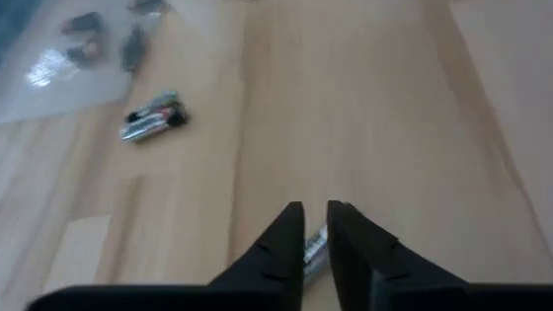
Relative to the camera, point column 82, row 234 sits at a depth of 0.22 meters.
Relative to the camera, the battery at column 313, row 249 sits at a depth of 0.14 meters.
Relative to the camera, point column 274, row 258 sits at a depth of 0.07 meters.
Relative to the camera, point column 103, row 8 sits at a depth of 0.40 meters.
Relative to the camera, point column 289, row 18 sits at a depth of 0.25 meters.
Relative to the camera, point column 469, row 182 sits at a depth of 0.14 meters.
